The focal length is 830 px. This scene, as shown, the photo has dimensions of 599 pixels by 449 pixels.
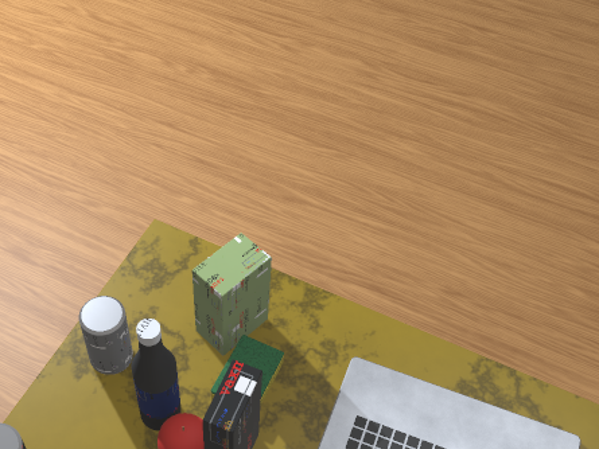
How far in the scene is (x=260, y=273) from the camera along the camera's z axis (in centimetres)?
118.3

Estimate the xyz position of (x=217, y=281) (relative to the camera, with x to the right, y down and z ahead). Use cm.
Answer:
(-11.4, 8.0, 114.7)

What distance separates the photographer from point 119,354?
118.8 centimetres

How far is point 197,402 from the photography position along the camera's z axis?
120.9cm

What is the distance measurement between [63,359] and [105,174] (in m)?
1.14

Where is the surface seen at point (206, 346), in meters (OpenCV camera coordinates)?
(-0.143, 0.187, 1.269)

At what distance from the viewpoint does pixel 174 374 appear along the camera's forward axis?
1.08 m

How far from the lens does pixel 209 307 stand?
1189 mm

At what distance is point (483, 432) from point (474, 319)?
90.3cm

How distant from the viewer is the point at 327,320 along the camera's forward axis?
1.31 meters

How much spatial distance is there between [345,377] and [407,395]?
9.2 centimetres

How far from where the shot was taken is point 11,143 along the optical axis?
7.746 ft

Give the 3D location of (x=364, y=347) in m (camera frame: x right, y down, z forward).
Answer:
(0.097, 0.189, 1.288)

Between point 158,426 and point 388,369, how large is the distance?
1.149 feet

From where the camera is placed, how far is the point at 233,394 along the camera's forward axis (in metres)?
1.01

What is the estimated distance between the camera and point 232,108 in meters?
2.50
